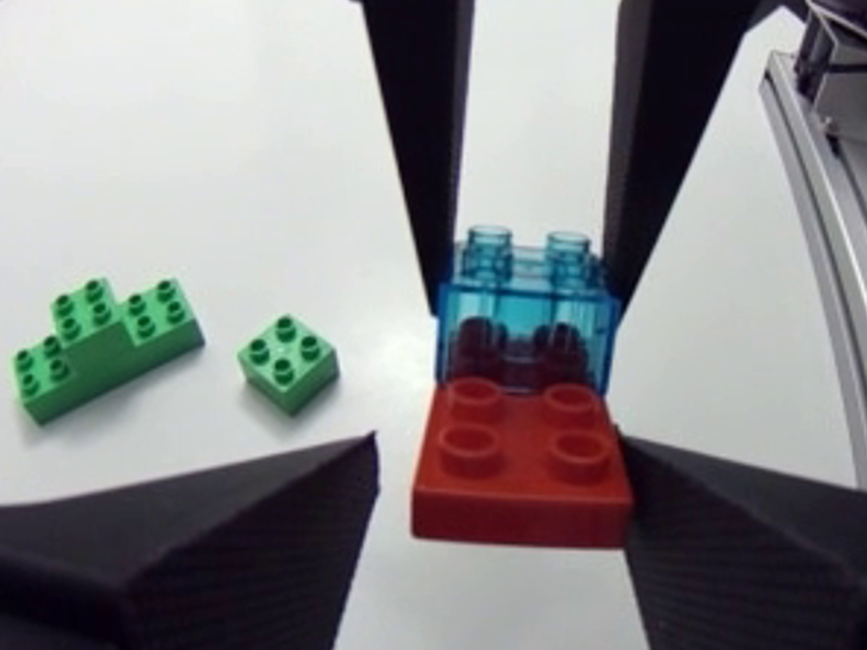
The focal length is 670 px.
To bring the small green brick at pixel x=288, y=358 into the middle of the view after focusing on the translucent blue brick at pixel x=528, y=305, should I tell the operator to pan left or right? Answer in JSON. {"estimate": "left"}
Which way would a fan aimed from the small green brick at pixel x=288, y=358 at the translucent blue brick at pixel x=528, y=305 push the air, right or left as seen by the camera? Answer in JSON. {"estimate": "right"}
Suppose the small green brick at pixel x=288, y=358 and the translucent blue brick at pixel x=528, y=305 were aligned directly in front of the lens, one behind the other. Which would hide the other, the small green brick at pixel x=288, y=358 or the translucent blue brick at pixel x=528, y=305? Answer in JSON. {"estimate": "the translucent blue brick"}
